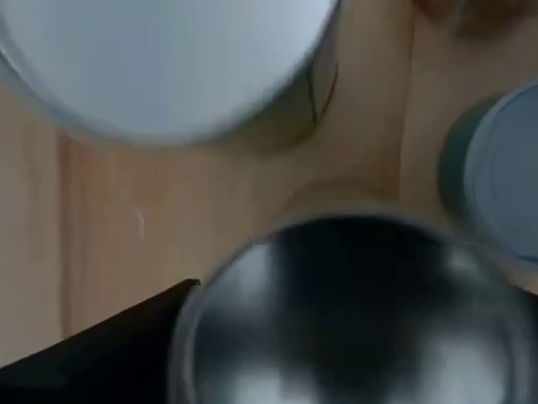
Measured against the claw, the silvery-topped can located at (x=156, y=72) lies left.
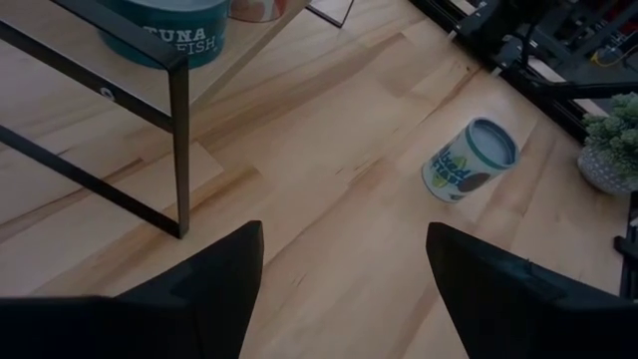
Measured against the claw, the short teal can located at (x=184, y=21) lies left.
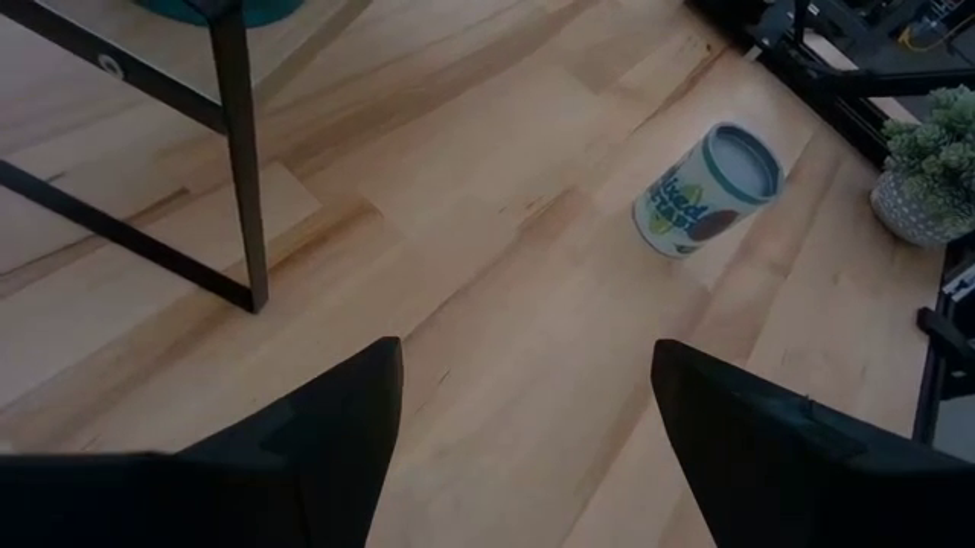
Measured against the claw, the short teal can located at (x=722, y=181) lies right.
